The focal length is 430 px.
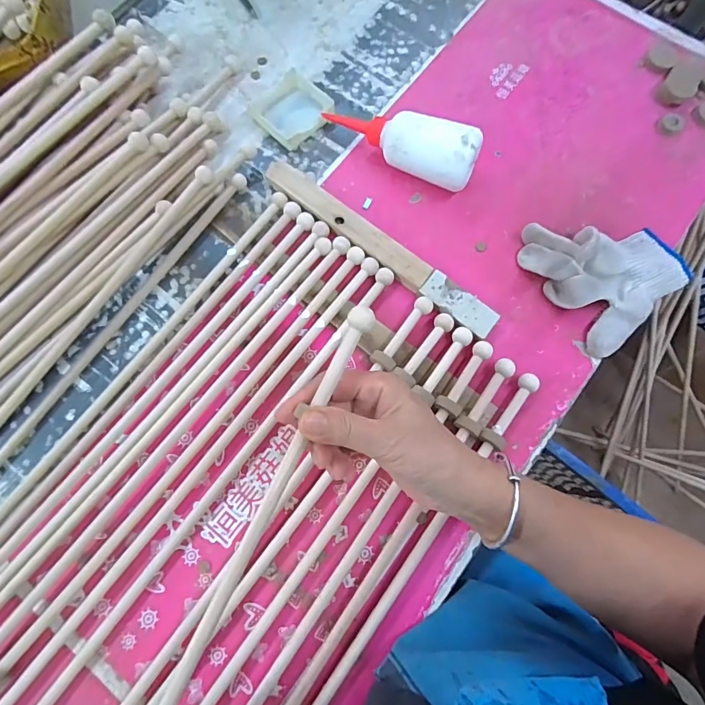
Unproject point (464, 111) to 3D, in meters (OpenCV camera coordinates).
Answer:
(0.129, -0.278, 0.493)

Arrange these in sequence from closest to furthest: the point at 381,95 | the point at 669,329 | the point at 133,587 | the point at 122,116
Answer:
the point at 133,587 < the point at 122,116 < the point at 381,95 < the point at 669,329

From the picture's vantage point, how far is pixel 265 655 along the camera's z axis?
368 millimetres

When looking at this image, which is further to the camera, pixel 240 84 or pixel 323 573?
pixel 240 84

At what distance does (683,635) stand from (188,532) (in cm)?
38.1

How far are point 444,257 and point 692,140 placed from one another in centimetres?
32.5

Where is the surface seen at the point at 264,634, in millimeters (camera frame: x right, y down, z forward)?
(-76, 243, 369)

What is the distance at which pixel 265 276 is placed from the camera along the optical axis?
0.45 metres

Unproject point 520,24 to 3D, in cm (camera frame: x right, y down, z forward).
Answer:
(20.7, -40.5, 52.7)

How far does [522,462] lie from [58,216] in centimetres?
51.3

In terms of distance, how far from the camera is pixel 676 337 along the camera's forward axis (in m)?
0.82

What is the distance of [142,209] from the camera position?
1.469 feet

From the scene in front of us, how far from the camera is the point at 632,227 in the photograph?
465mm

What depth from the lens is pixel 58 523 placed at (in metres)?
0.39

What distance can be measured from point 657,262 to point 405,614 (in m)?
0.42

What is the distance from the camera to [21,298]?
1.355 ft

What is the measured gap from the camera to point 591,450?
3.282 feet

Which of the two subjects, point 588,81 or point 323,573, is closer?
point 323,573

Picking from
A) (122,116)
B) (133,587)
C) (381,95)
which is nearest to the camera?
(133,587)

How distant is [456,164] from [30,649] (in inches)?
23.03

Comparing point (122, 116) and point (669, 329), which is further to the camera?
point (669, 329)

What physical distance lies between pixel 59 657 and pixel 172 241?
0.40 meters

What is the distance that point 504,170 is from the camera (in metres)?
0.48
